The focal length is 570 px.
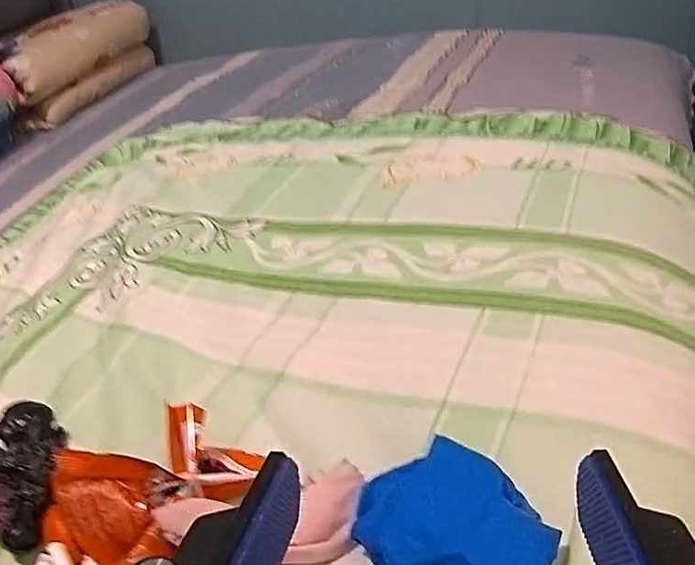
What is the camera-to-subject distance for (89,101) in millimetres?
1684

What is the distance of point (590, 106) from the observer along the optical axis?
831mm

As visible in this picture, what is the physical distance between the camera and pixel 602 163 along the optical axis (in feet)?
1.807

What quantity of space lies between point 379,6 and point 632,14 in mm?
736

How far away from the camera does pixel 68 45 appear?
1.574 m

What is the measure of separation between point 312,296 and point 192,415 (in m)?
0.176

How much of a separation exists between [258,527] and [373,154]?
62.5 cm

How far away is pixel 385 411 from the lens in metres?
0.357

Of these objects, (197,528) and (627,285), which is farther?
(627,285)

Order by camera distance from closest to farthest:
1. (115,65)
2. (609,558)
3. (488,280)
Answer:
(609,558)
(488,280)
(115,65)

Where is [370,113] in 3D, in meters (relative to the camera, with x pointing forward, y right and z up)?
(0.990, 0.035, 0.303)

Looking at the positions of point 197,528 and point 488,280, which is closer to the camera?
point 197,528

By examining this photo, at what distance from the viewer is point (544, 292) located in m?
0.401

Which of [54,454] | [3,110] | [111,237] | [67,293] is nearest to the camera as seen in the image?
[54,454]

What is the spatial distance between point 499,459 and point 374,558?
0.309ft

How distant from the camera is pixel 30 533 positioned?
30.1 cm

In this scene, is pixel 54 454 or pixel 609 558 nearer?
pixel 609 558

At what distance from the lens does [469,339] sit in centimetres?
38.4

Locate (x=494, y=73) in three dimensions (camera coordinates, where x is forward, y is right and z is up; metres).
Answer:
(1.063, 0.284, 0.424)

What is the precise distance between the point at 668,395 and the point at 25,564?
0.439 metres

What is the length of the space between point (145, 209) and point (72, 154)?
69.8 centimetres

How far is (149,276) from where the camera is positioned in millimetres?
581

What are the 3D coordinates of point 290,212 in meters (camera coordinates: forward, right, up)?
(0.618, -0.063, 0.077)
